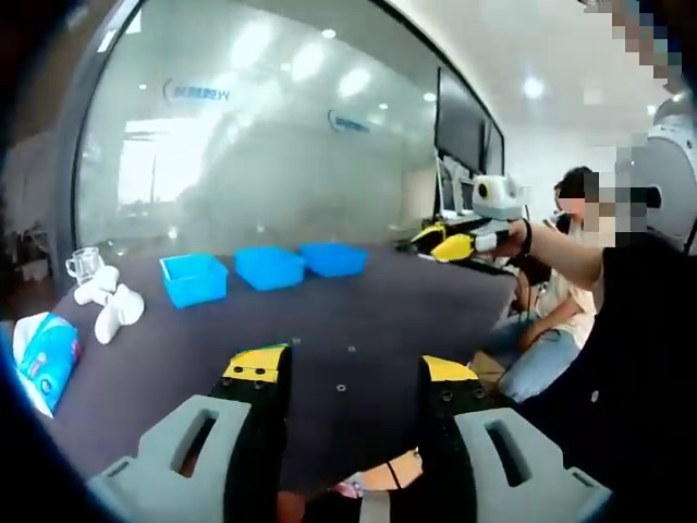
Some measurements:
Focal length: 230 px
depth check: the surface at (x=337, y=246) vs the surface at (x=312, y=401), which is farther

the surface at (x=337, y=246)

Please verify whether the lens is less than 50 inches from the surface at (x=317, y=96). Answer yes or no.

yes

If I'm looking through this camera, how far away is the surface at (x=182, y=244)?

22.5 inches

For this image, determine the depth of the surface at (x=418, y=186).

52.0 inches

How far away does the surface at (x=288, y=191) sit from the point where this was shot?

30.9 inches

